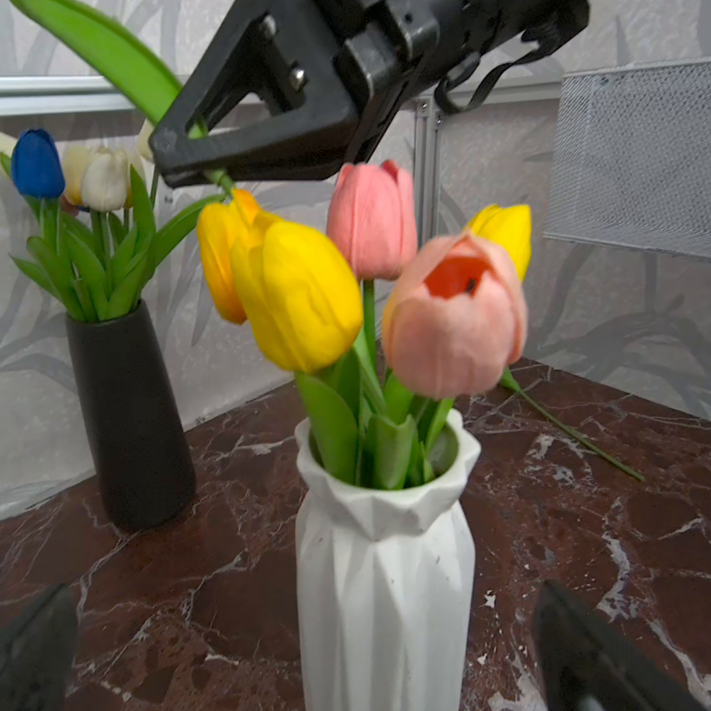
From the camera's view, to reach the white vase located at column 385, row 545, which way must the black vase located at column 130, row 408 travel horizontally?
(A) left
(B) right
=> (B)
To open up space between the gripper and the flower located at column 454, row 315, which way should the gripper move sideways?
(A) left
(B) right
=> (A)
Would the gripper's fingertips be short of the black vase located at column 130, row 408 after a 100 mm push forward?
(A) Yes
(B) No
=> (A)
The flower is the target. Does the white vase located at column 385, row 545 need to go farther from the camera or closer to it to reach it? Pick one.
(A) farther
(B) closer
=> (B)
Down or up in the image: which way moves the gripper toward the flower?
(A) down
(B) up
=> (B)
